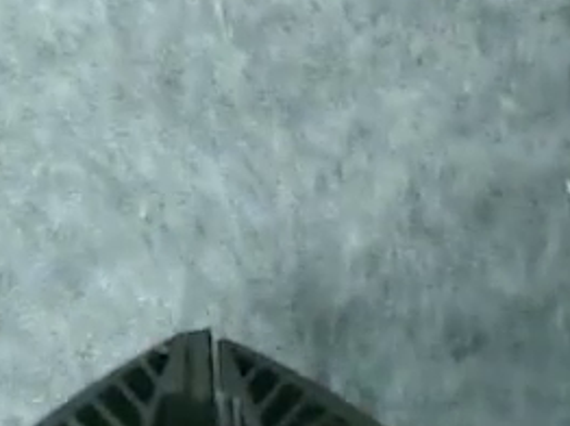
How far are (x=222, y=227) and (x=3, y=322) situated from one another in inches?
1.67

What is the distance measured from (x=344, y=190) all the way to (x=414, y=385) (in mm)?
37

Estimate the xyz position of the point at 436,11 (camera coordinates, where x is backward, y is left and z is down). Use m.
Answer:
(-0.188, -0.029, -0.039)

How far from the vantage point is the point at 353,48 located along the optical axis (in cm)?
18.7

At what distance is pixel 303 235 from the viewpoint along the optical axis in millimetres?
175

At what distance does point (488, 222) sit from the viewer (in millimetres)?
173

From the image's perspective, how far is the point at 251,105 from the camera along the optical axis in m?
0.185

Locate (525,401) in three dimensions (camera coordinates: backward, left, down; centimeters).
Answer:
(-16.3, -3.9, 3.1)

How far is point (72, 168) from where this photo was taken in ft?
0.602

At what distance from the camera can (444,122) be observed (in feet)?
0.592

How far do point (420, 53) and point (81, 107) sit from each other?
0.066m

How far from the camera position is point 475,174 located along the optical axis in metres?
0.176

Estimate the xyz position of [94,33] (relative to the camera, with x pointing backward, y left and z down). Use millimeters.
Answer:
(-193, 38, -35)

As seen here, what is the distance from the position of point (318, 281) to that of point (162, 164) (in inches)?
1.47

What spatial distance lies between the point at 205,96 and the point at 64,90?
2.8 cm

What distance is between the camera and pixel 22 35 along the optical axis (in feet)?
0.637

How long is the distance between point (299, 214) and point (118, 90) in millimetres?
44

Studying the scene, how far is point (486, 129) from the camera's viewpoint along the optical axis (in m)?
0.179
